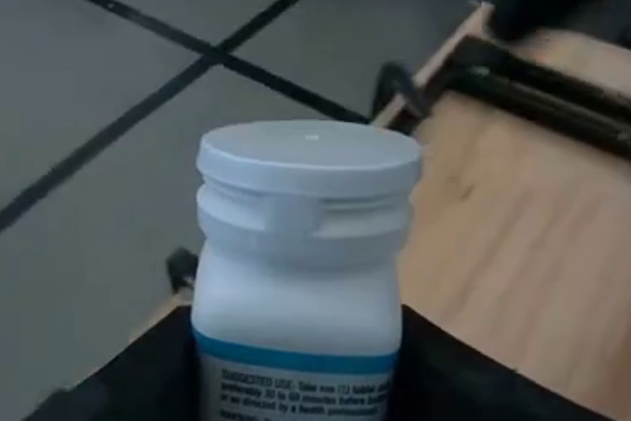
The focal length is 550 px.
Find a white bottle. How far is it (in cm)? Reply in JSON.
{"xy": [302, 199], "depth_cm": 7.6}
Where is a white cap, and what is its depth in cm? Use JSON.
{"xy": [311, 158], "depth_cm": 7.8}
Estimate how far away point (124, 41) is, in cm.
210.5
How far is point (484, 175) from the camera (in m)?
0.54
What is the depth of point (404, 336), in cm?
9.1
